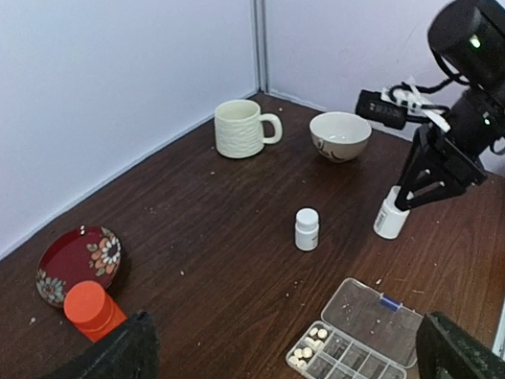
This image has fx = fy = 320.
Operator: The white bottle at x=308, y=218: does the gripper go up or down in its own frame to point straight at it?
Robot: down
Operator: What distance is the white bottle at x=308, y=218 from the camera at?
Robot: 16.9 inches
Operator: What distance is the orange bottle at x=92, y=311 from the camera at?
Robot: 10.3 inches
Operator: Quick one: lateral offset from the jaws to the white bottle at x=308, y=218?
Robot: 1.0 inches to the right
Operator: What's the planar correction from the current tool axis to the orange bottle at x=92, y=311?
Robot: 7.7 inches to the left / 5.9 inches down
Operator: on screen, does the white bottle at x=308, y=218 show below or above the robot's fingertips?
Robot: above
